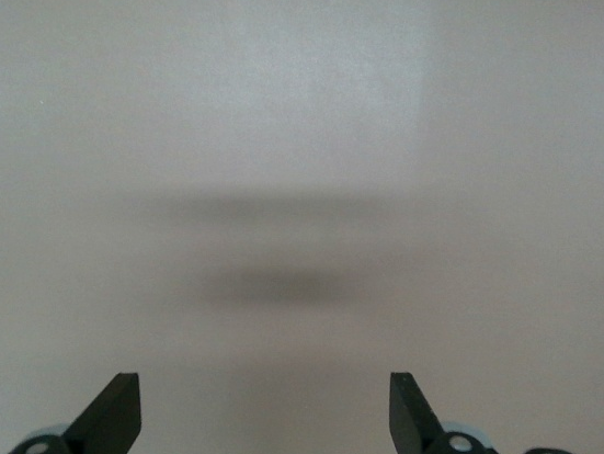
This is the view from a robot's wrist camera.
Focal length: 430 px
Q1. Check which of pixel 167,396 and pixel 334,10 is farther from the camera. Reply in plain English.
A1. Checking pixel 167,396 against pixel 334,10, the farther from the camera turns out to be pixel 167,396.

Q2. What's the camera depth reading for pixel 215,228, in millimetres? Reply in plain English.
A2. The distance from the camera to pixel 215,228 is 451 mm.

Q3. In the actual world, pixel 49,267 is how far from pixel 167,396, in millimetres? Reply in plain English.
A3. In the real scene, pixel 49,267 and pixel 167,396 are separated by 197 mm, point to point.

Q4. What depth does the camera see pixel 49,267 at, in millimetres? Reply in plain English.
A4. The depth at pixel 49,267 is 457 mm.

